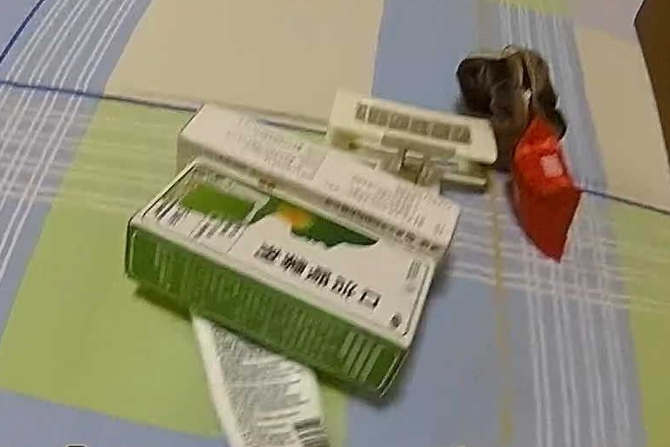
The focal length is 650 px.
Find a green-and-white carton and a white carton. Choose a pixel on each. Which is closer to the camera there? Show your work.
Green-and-white carton: at (277, 282), depth ≈ 23.7 cm
White carton: at (329, 170), depth ≈ 27.2 cm
Comparison: 23.7 < 27.2
Closer to the camera: green-and-white carton
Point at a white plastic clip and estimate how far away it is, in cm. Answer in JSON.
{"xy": [414, 134], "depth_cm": 30.7}
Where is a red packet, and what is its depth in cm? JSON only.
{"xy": [542, 185], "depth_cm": 28.7}
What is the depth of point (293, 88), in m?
0.348
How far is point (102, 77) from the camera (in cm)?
34.1
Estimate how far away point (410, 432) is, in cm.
25.6
